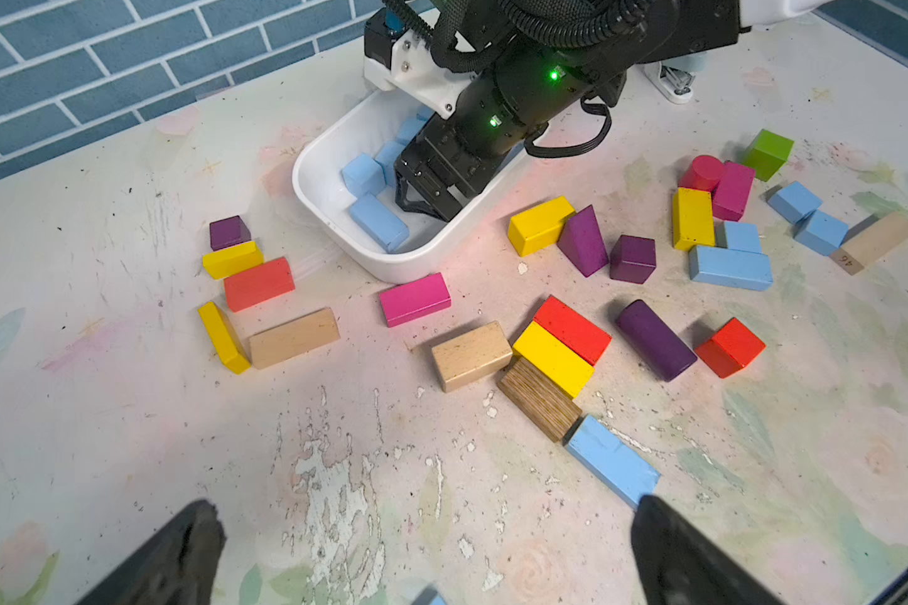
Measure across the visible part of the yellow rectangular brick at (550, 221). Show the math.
Physical size ≈ 6.5 cm
Edges: (509, 239), (574, 212)
Size in pixels = sqrt((574 - 509)^2 + (239 - 212)^2) = 70 px
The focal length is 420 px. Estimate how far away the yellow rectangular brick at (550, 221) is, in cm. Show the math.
Depth = focal length * physical size / size in pixels = 420 * 6.5 / 70 = 39.0 cm
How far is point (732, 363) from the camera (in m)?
0.326
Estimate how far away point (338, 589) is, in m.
0.289
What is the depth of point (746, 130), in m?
0.467
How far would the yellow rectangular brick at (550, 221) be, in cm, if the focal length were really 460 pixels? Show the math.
Depth = focal length * physical size / size in pixels = 460 * 6.5 / 70 = 42.7 cm
